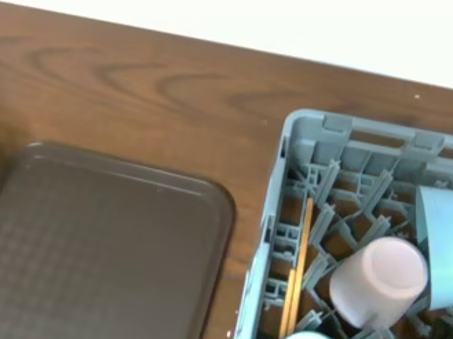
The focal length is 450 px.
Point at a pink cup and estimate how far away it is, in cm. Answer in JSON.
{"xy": [380, 279], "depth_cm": 37.9}
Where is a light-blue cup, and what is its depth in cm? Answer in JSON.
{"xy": [450, 218], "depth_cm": 38.2}
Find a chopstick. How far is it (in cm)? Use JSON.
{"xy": [293, 280], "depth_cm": 46.8}
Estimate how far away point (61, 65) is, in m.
0.658
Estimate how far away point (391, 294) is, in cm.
37.4
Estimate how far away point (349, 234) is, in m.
0.498
